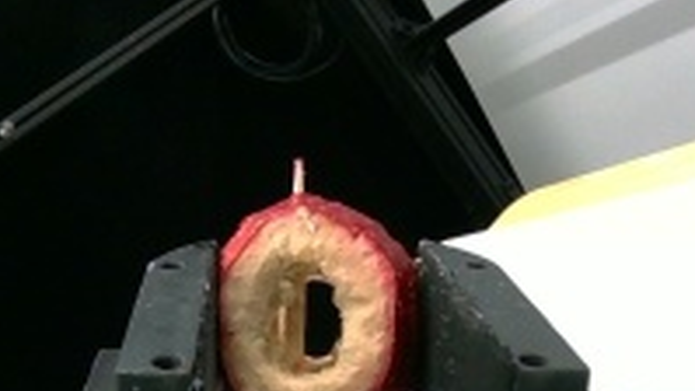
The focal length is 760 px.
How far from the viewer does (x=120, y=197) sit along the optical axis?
134.2 cm

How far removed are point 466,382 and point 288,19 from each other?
156.1 cm

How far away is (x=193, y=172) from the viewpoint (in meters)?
1.43

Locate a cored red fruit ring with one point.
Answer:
[288, 368]

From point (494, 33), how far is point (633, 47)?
12.14 inches

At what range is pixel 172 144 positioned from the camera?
1.42 m

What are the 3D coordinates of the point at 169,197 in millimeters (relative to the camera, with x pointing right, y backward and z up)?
(-335, -1396, -4)

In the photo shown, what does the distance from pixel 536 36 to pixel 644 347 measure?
1.49m

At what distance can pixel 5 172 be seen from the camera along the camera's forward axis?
1.23 metres

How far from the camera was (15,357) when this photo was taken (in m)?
1.19

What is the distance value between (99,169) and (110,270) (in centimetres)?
18.3

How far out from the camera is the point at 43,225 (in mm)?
1254

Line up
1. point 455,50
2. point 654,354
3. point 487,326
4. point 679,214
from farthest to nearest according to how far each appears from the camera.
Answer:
point 455,50 → point 679,214 → point 654,354 → point 487,326

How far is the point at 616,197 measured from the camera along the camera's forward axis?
0.54 m

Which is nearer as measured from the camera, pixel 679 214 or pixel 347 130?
pixel 679 214

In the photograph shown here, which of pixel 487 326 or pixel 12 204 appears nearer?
pixel 487 326

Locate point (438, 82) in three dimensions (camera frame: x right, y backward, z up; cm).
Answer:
(17.8, -161.3, 22.9)

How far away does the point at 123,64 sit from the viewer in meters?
1.37
